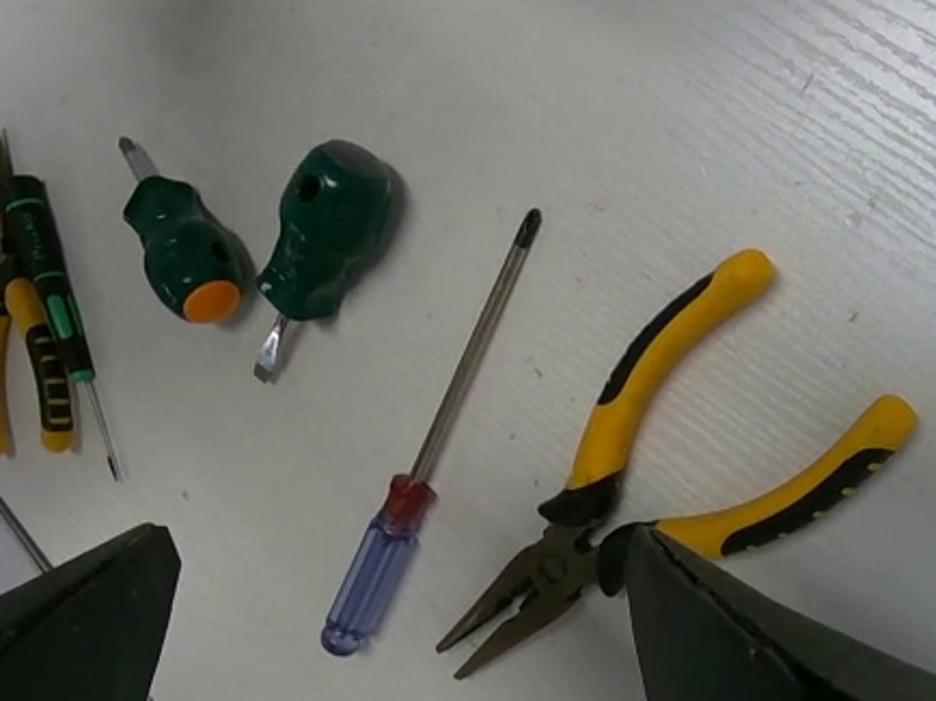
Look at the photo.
Operator: Quick one: is the blue-handled screwdriver located at column 384, row 553 leftward of the tool tip? Yes or no?
Robot: yes
Operator: how much do we shift the wrist sideways to center the fingers on the thin dark-green screwdriver located at column 31, row 223
Robot: left: 18 cm
Operator: distance camera the blue-handled screwdriver located at column 384, row 553
Robot: 30 cm
